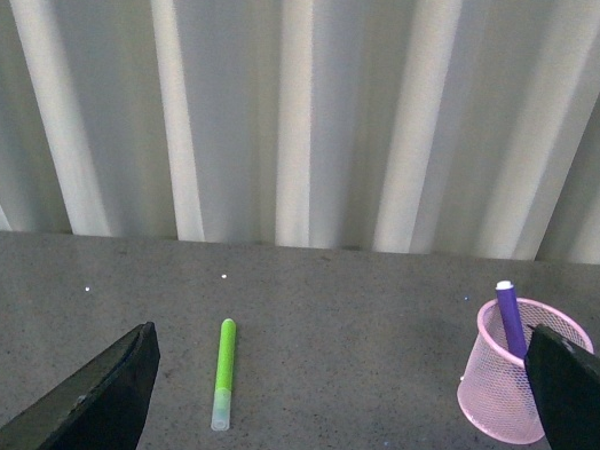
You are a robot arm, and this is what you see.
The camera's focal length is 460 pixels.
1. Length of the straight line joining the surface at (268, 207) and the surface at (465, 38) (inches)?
13.4 inches
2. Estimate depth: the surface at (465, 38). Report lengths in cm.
52.5 centimeters
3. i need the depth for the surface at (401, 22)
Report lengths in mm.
538 millimeters
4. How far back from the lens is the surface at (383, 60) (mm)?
568 millimeters
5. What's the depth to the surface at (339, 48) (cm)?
53.3 centimeters
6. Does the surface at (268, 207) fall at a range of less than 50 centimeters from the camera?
No
